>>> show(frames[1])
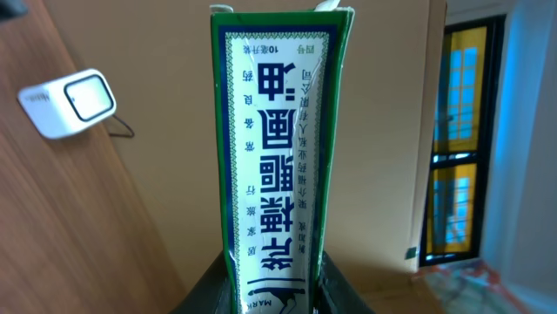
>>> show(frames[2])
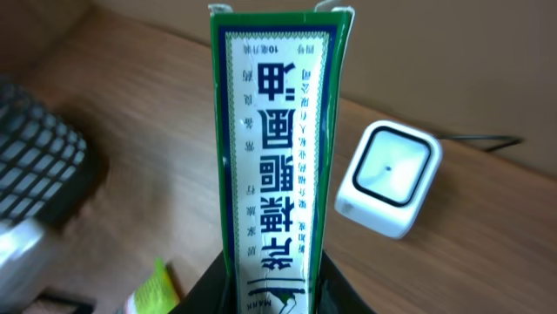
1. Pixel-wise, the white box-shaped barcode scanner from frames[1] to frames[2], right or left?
right
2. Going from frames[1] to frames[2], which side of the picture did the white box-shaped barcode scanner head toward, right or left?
right
